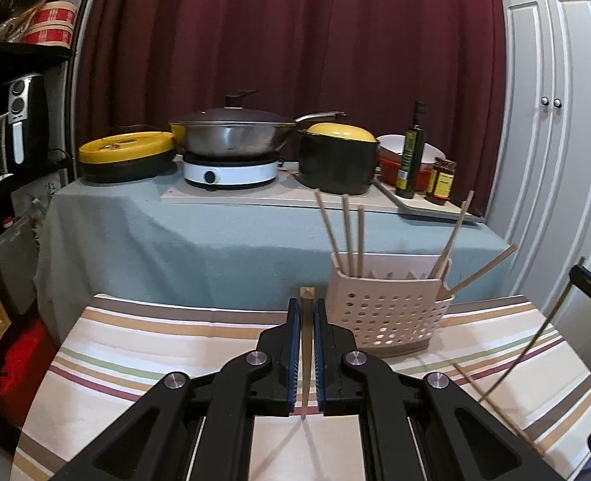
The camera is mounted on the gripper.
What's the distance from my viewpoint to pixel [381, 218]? I'd estimate 586 mm.
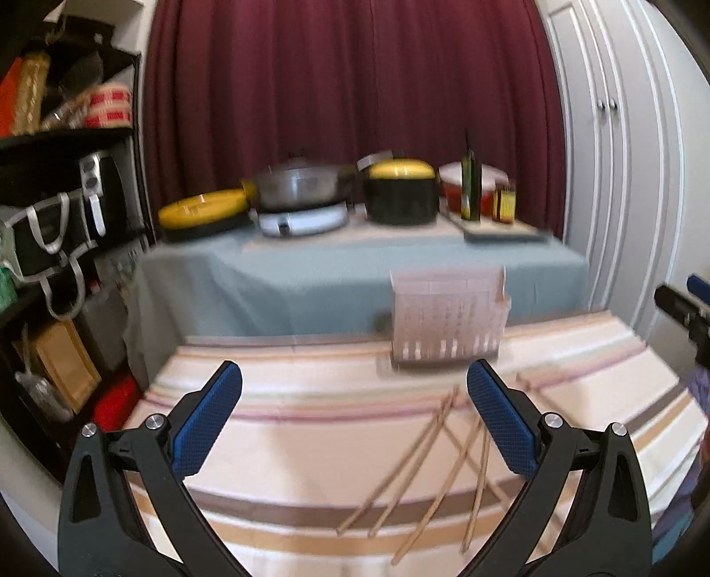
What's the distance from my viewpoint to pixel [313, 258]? I'd estimate 614 mm.
